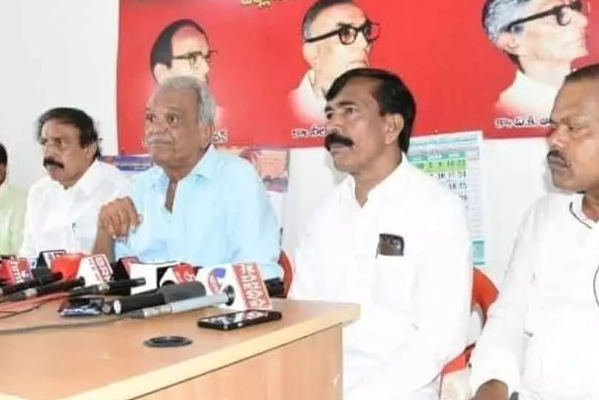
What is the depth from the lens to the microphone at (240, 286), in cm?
170.2
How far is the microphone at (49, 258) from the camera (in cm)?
222.5
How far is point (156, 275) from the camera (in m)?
1.852
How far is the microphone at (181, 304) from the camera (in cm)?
167.8
